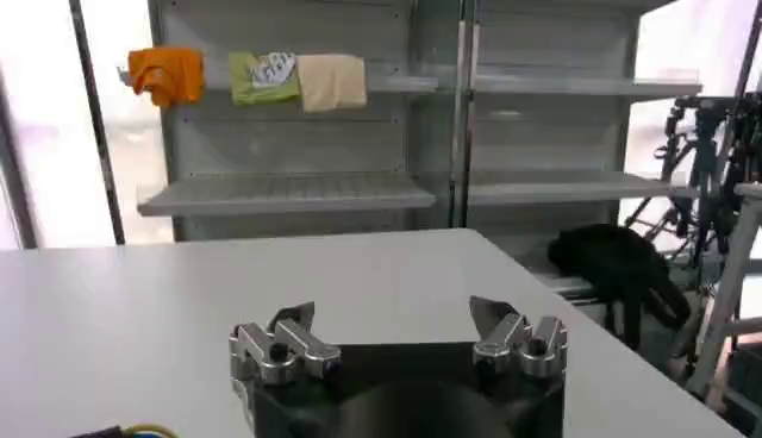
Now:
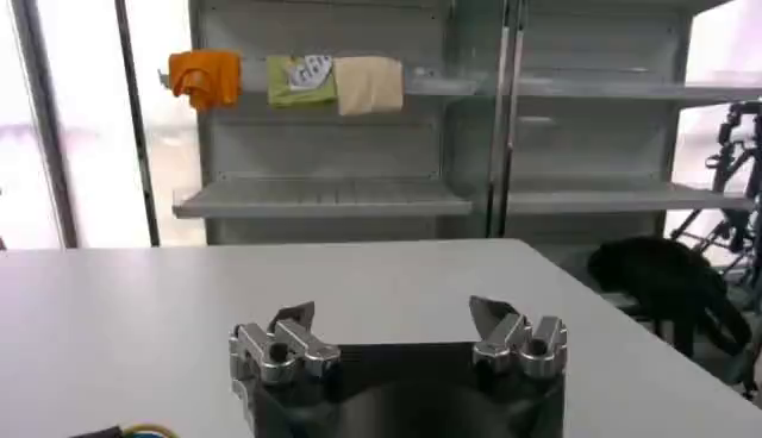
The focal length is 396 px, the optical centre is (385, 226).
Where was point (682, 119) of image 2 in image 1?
[632, 113]
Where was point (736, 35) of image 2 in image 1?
[678, 34]
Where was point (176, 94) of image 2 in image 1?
[137, 92]
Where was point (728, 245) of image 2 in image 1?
[674, 231]
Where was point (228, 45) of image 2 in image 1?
[190, 42]
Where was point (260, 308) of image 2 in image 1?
[224, 300]
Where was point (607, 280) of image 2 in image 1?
[565, 266]
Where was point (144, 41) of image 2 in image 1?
[102, 35]
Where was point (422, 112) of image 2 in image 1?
[386, 108]
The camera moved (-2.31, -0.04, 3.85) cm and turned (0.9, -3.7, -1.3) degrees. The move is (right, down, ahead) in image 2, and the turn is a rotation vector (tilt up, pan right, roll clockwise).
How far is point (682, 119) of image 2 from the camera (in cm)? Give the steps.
In image 1: (632, 113)
Lens distortion: small
Corrected for the turn = (632, 113) rotated by (-0.9, 3.7, 1.3) degrees = (670, 121)
Shift in x = 670 - 682 = -12 px
Pixels from centre = 670 - 385 = 285 px
Depth = (focal length · move right - pixels from centre · move ahead) / shift = (396 · (-2.31) - 285 · 3.85) / (-12) = (-914.76 - 1097.25) / (-12) = -2012.01 / (-12) = 167.7 cm
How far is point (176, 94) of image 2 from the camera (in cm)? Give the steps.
In image 1: (137, 92)
Lens distortion: small
Corrected for the turn = (137, 92) rotated by (-0.9, 3.7, 1.3) degrees = (175, 99)
Shift in y = 99 - 94 = 5 px, too small to triangulate
Depth ≈ 108.1 cm
